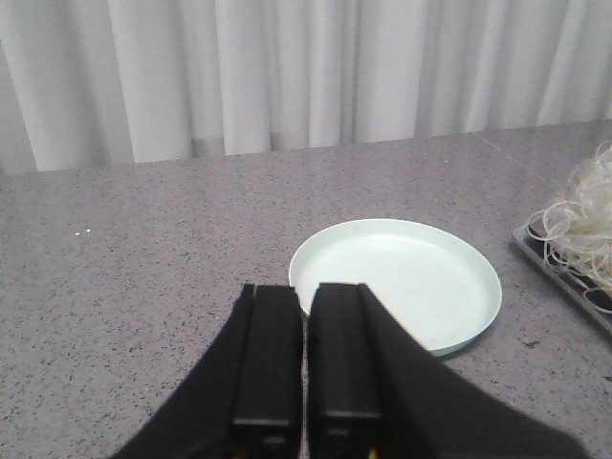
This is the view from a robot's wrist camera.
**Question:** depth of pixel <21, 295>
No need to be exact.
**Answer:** 43cm

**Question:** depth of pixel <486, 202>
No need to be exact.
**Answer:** 57cm

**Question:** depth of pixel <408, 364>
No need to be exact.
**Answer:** 8cm

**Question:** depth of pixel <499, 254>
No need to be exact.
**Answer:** 47cm

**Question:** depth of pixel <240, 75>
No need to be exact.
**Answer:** 65cm

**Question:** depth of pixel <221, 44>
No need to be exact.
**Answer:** 63cm

